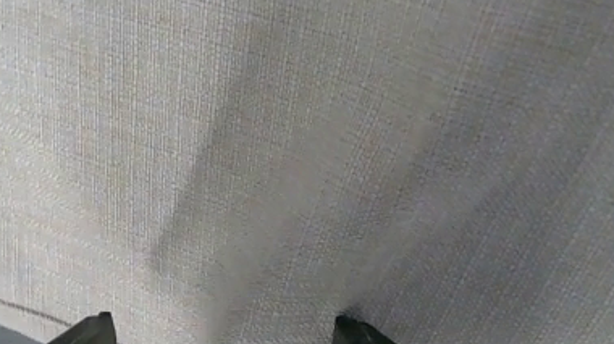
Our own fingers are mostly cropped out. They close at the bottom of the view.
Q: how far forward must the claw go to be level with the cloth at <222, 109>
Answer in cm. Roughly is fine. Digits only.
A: 3
